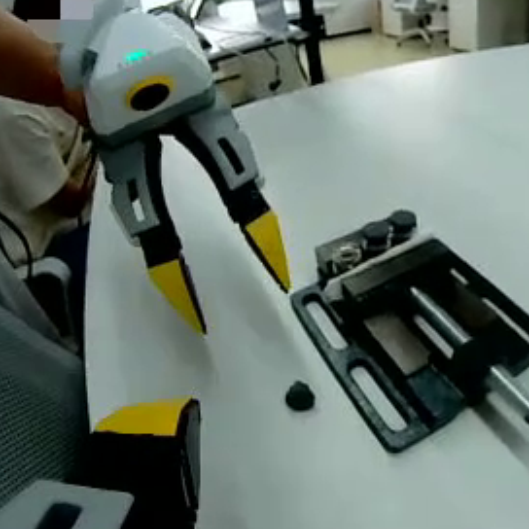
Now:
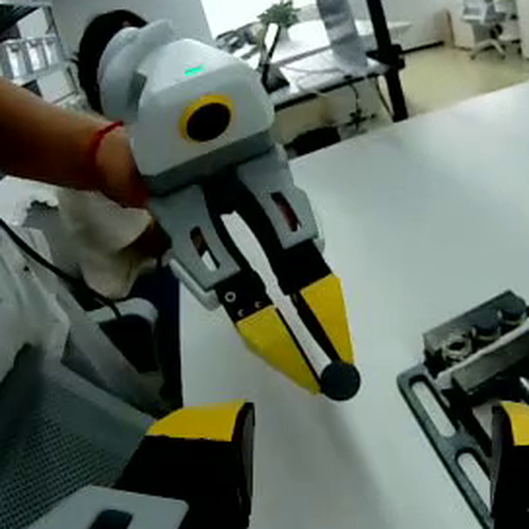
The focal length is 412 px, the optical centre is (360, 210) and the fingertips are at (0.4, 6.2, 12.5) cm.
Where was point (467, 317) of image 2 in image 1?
[360, 232]
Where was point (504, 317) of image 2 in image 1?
[395, 231]
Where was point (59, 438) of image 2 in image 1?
out of view
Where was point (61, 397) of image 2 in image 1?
out of view
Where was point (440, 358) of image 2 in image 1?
[331, 269]
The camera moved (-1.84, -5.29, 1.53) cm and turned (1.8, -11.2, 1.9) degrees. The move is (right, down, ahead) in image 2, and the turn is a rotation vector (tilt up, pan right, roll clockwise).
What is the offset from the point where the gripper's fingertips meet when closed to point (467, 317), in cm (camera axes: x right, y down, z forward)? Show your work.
In image 1: (360, 232)
Lens distortion: too large to triangulate
Estimated depth ≈ 29.4 cm
Right of the camera ≈ 8.0 cm
Down from the camera ≈ 8.1 cm
From the fingertips = (right, down, depth) - fingertips = (8.0, 8.1, 29.4) - (0.4, 6.2, 12.5) = (7.6, 1.9, 16.9) cm
Would closing now pinch that exact spot? no
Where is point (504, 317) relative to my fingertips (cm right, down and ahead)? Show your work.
In image 1: (395, 231)
Lens distortion: too large to triangulate
Estimated depth ≈ 26.6 cm
Right of the camera ≈ 10.0 cm
Down from the camera ≈ 7.5 cm
From the fingertips = (right, down, depth) - fingertips = (10.0, 7.5, 26.6) - (0.4, 6.2, 12.5) = (9.6, 1.3, 14.1) cm
Would closing now pinch that exact spot? no
